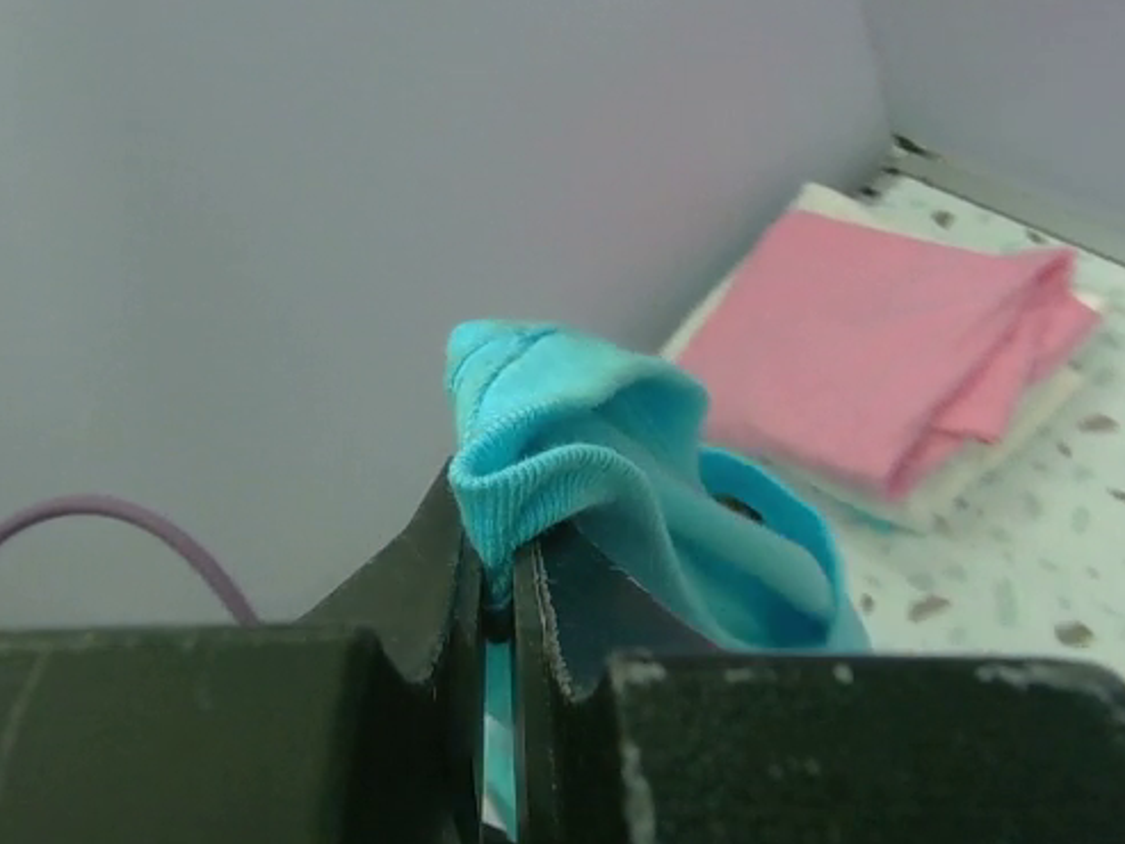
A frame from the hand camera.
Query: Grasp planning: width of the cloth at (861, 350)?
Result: 9.5 in
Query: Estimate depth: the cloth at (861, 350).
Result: 24.1 in
